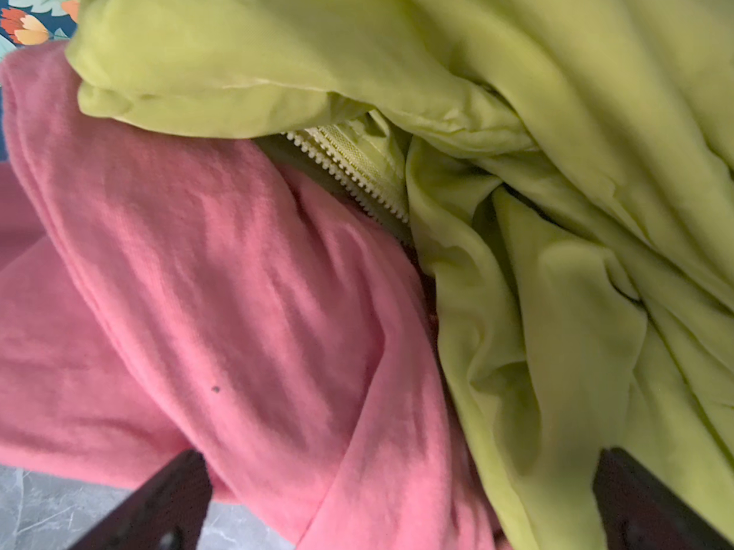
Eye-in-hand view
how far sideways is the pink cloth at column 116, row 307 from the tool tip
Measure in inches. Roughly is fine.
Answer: Left by 3 in.
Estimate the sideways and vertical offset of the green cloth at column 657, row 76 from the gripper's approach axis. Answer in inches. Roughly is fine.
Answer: Right by 3 in and up by 3 in.
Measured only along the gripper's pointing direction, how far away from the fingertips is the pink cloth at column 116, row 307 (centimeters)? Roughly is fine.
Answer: 4 cm.
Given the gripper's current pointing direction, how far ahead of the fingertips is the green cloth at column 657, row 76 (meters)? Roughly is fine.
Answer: 0.06 m.
